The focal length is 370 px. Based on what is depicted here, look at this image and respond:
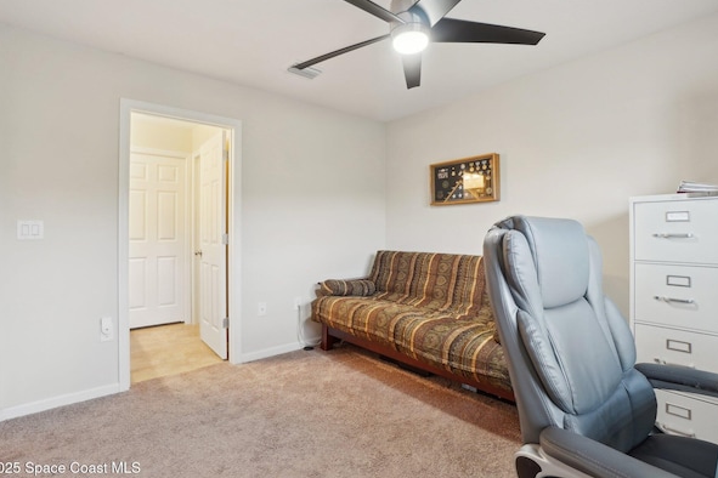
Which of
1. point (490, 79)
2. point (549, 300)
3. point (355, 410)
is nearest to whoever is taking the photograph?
point (549, 300)

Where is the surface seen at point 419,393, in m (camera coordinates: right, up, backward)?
(0.42, -1.07, -2.55)

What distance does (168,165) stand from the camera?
444cm

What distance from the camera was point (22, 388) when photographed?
2.29 m

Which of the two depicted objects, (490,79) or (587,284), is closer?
(587,284)

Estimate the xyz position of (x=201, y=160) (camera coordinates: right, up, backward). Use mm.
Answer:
(-1596, 795, -3738)

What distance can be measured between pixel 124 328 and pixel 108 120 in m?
1.45

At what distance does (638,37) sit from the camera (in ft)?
7.54

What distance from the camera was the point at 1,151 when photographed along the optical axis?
219 centimetres

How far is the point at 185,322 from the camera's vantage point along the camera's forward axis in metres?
4.54

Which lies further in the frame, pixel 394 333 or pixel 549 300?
pixel 394 333

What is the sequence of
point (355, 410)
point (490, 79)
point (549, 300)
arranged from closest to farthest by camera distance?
1. point (549, 300)
2. point (355, 410)
3. point (490, 79)

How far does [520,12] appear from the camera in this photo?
2.02 metres

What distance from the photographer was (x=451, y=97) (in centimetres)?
340

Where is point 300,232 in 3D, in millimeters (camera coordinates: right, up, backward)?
(-557, 66, -3542)

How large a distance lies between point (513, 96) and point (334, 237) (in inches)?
81.5

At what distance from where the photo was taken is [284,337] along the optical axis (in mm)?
3449

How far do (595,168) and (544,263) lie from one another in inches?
74.8

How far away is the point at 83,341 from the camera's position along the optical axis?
249 cm

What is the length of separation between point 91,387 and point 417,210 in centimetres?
305

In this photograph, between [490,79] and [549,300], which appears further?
[490,79]

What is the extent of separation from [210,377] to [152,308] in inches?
77.6

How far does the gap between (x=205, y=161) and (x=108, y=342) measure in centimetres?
181
